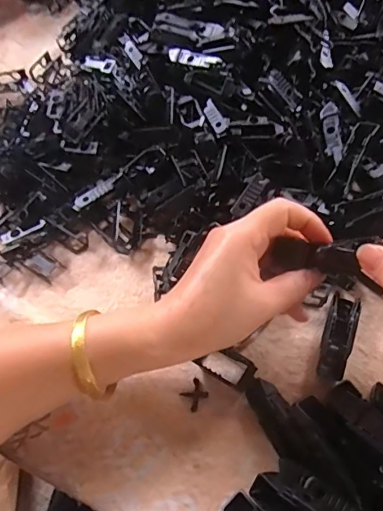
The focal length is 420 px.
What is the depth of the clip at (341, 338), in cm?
30.9
